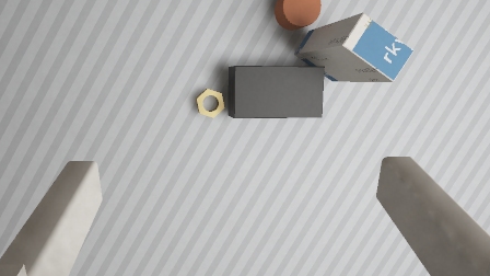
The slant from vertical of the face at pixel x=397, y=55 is 90°.
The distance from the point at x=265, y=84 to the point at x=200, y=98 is 7 cm.
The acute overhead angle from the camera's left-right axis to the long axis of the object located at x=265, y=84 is 1°.
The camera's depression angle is 77°.
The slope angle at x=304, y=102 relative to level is 0°.
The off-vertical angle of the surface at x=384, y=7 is 90°.
